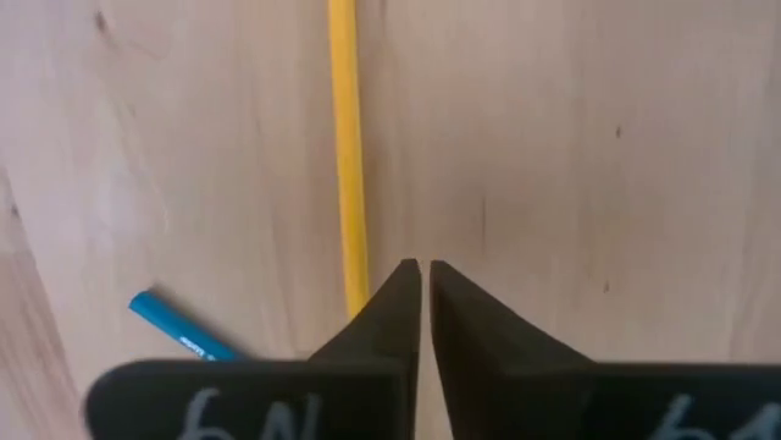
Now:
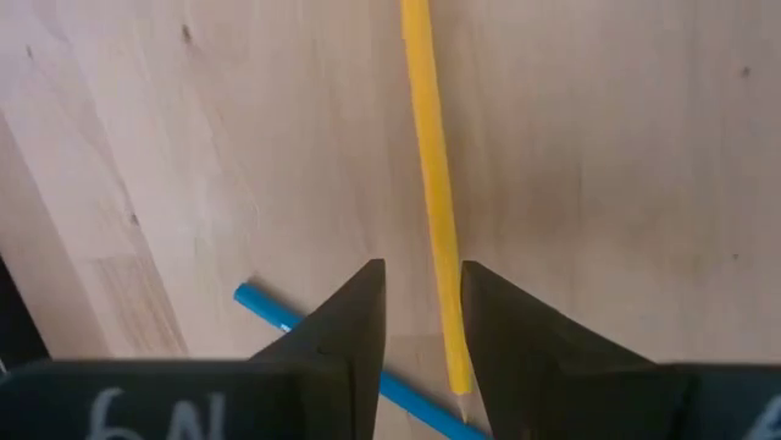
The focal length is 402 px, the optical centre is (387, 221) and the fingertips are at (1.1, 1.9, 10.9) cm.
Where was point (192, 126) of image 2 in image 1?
[98, 121]
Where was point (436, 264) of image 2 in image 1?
[346, 272]
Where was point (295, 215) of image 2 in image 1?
[205, 223]
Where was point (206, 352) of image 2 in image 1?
[90, 365]
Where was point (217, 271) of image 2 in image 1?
[113, 278]
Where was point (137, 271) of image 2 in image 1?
[11, 271]
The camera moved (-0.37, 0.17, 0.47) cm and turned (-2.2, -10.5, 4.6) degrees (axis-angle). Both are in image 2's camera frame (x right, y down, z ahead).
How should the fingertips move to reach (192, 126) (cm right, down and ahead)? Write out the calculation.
Match in image 1: (98, 121)
Lens distortion: small
Corrected for the turn = (98, 121) rotated by (2.2, 10.5, -4.6) degrees = (189, 134)
Disparity in y = 134 - 126 = 8 px, too small to triangulate
Estimated depth ≈ 13.6 cm
Right of the camera = (x - centre x) * depth / focal length = (192 - 387) * 13.6 / 402 = -6.6 cm
Down from the camera = (y - centre y) * depth / focal length = (126 - 221) * 13.6 / 402 = -3.2 cm
Offset = (right, down, depth) - fingertips = (-6.6, -3.2, 13.6) - (1.1, 1.9, 10.9) = (-7.7, -5.1, 2.7) cm
Between the fingers? no
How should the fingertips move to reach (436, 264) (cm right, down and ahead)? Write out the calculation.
Match in image 1: (346, 272)
Lens distortion: small
Corrected for the turn = (346, 272) rotated by (2.2, 10.5, -4.6) degrees = (423, 256)
Disparity in x = 423 - 436 = -13 px
Pixels from centre = 423 - 387 = 36 px
Depth = (focal length * move right - pixels from centre * move ahead) / disparity = (402 * (-0.37) - 36 * 0.47) / (-13) = (-148.74 - 16.92) / (-13) = -165.66 / (-13) = 12.7 cm
Right of the camera = (x - centre x) * depth / focal length = (436 - 387) * 12.7 / 402 = 1.5 cm
Down from the camera = (y - centre y) * depth / focal length = (264 - 221) * 12.7 / 402 = 1.4 cm
Offset = (right, down, depth) - fingertips = (1.5, 1.4, 12.7) - (1.1, 1.9, 10.9) = (0.4, -0.5, 1.8) cm
Between the fingers? no
